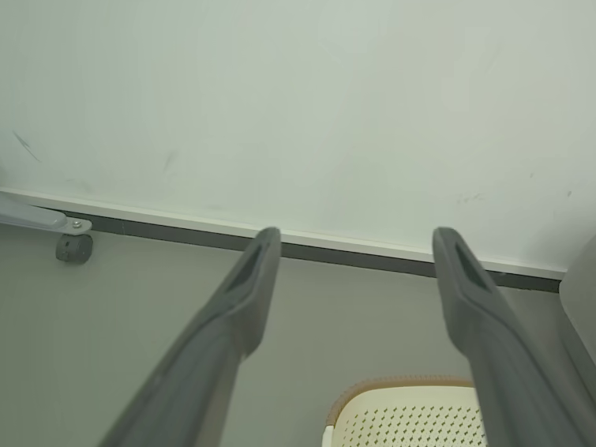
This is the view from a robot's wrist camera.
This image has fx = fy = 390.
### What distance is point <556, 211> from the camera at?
68.3 cm

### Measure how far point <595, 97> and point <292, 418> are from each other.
70.7 cm

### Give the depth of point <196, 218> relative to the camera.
78.4 cm

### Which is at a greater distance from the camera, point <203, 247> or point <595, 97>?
Point <203, 247>

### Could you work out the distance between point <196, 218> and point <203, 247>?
6.7 cm

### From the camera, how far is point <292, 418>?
54.9 cm

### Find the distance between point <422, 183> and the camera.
68.8 cm

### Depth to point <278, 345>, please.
64.7 cm

